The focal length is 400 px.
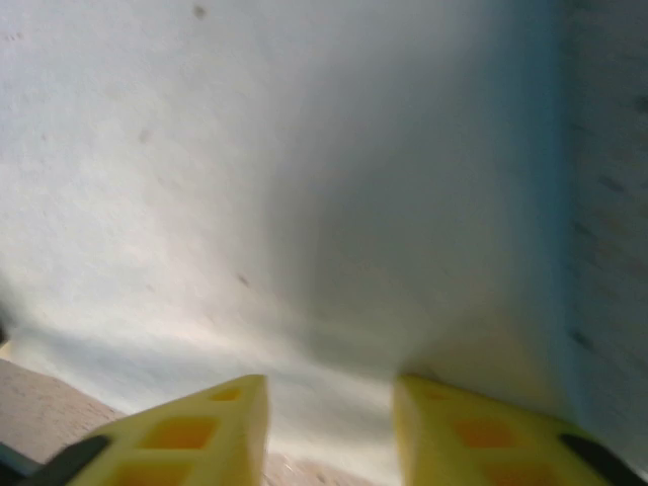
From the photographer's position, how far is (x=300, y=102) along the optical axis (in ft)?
0.28

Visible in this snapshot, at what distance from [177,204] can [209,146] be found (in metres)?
0.02

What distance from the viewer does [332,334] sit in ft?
0.34

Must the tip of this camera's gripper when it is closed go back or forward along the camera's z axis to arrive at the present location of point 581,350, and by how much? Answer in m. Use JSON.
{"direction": "back", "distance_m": 0.019}

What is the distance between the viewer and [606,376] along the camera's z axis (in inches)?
2.85

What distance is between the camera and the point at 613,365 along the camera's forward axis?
0.233ft

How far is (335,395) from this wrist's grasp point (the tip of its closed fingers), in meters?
0.02

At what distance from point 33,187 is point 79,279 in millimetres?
39

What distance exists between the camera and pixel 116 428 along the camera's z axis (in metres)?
0.07

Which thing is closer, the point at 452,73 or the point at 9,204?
the point at 452,73

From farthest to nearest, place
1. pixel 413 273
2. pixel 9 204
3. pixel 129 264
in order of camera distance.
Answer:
pixel 9 204
pixel 129 264
pixel 413 273

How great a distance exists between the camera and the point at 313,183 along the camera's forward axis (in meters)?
0.09

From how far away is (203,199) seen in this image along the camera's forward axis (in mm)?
109

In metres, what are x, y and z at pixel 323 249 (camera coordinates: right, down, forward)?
(0.000, 0.001, 0.096)

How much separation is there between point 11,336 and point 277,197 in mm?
205

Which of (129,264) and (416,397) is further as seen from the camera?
(129,264)

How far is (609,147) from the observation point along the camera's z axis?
60 millimetres

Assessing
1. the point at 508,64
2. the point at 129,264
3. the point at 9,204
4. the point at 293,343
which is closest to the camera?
the point at 508,64

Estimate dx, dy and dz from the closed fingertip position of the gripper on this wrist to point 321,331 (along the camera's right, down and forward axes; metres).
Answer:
(-0.002, -0.012, 0.013)

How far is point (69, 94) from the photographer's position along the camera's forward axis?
0.386ft

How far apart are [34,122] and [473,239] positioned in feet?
0.46

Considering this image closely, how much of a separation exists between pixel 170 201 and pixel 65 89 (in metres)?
0.05

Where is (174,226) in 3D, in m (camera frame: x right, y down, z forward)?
(-0.045, -0.006, 0.119)

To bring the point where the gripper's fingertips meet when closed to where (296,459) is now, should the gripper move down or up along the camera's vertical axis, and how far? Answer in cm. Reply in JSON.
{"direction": "down", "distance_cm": 3.5}

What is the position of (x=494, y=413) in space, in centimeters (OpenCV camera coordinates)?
(3.0, 3.0, 7.1)

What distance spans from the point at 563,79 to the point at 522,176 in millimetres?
16
